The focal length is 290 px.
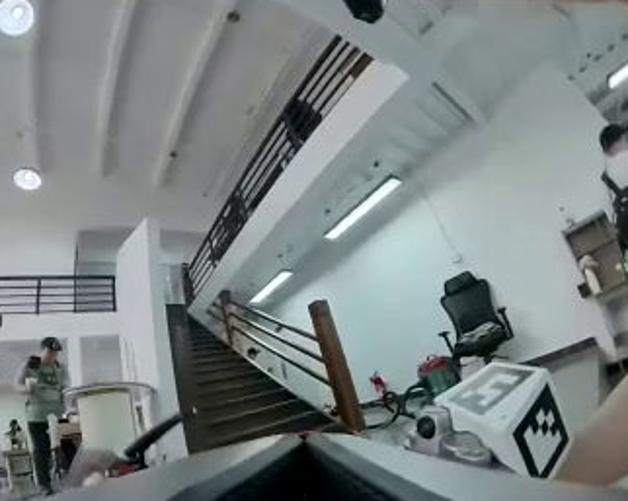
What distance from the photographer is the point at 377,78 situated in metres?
2.337

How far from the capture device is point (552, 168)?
2.314 m

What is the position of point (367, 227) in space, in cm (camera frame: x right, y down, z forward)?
(73.1, -32.8, 403.0)

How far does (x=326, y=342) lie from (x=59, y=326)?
5020 millimetres

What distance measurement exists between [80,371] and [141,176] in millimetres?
4812

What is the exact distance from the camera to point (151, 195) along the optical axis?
6874mm

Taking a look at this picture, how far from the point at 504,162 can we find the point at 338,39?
2.145 metres

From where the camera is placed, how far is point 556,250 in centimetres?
226.0

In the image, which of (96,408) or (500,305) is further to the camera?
(500,305)

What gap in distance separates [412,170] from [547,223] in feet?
5.443

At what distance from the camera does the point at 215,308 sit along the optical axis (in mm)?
4957

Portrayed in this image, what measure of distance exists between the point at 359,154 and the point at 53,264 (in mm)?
6079

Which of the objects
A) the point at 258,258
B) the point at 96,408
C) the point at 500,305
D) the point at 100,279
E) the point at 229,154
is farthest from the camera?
the point at 229,154

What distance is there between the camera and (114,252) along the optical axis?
6308 millimetres

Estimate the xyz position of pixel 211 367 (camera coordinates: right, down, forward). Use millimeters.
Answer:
(-1269, 1423, 3301)

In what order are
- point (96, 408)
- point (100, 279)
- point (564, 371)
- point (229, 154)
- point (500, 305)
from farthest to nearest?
point (229, 154) → point (100, 279) → point (500, 305) → point (564, 371) → point (96, 408)

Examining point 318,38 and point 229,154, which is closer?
point 318,38

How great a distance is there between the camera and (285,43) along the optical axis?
16.703 ft

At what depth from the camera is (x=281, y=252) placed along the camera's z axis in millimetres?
4532

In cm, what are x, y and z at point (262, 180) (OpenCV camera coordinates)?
(-74.8, -104.2, 429.7)

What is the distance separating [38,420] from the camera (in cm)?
180.8

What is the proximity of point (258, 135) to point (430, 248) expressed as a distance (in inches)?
194.52
